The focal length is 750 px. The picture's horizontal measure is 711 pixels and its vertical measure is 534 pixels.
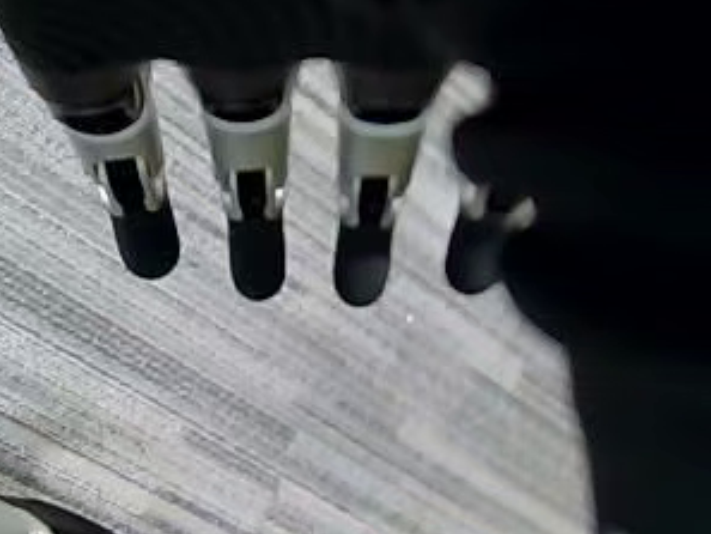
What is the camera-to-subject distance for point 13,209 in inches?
22.87

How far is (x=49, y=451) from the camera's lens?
54.7 cm

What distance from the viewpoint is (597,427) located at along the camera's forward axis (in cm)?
5.9

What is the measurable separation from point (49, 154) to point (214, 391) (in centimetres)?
21.8

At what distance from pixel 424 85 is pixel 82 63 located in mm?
51

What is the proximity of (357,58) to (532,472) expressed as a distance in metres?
0.70

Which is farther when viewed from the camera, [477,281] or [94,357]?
[94,357]

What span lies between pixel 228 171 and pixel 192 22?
0.259 feet

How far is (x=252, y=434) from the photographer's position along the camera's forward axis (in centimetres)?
61.8

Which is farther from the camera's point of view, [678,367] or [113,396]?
[113,396]

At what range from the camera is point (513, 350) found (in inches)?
29.95

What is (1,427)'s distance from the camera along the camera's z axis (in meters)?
0.54

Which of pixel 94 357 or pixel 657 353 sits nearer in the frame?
pixel 657 353

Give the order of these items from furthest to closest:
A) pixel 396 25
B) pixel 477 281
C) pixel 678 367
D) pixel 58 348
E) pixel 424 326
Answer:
pixel 424 326 → pixel 58 348 → pixel 477 281 → pixel 396 25 → pixel 678 367

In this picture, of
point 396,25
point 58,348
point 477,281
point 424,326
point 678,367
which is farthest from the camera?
point 424,326

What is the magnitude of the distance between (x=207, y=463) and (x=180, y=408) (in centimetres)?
5.0

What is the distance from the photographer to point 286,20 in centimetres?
8.2

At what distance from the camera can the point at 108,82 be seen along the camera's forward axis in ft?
0.42

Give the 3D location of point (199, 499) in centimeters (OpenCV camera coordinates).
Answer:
(-12.6, 18.7, 58.5)

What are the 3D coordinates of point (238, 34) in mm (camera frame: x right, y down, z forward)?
(-12, -23, 85)

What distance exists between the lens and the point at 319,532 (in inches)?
24.48

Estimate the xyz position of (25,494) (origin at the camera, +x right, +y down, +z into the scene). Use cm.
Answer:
(-24.1, 16.5, 53.2)

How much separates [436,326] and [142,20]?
2.153ft
